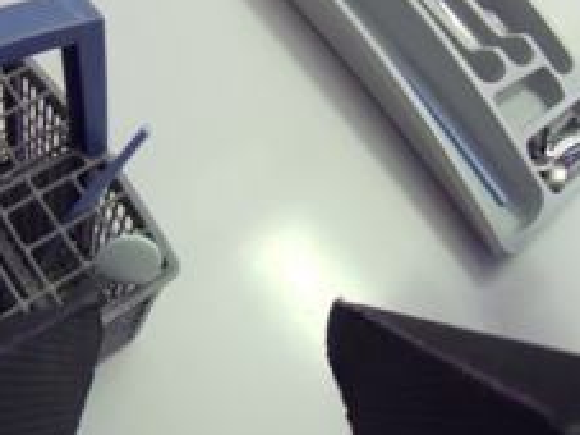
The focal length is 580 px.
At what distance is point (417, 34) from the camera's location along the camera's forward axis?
50.1 centimetres

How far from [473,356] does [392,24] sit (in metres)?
0.496

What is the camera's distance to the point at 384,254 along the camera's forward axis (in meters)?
0.426

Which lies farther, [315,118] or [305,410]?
[315,118]

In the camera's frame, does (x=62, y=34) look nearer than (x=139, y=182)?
Yes

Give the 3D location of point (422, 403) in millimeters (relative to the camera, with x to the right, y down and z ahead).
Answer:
(18, 25, 73)

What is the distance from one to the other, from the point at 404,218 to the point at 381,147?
65 mm

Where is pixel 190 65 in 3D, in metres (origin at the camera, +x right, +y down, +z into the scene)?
(-0.077, -0.119, 0.439)

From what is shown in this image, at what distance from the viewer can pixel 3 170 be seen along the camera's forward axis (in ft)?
0.764

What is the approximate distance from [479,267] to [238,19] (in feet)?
0.956

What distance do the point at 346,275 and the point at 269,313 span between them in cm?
6.5

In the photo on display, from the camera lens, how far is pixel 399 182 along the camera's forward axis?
1.514 feet

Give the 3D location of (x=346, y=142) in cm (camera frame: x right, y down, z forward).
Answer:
(4.5, -6.0, 46.0)

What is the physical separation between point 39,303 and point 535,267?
1.348ft

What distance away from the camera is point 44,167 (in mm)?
231

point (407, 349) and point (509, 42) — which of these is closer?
point (407, 349)

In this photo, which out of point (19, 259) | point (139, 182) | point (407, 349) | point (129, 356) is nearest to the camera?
point (407, 349)

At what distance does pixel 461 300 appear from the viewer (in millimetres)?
433

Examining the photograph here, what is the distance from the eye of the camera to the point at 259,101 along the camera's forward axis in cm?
44.7

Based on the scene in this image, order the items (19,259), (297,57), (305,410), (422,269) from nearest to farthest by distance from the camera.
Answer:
(19,259)
(305,410)
(422,269)
(297,57)

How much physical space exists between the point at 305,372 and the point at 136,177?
17.1 cm

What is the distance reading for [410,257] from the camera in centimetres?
43.2

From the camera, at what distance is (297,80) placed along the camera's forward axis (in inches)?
18.56
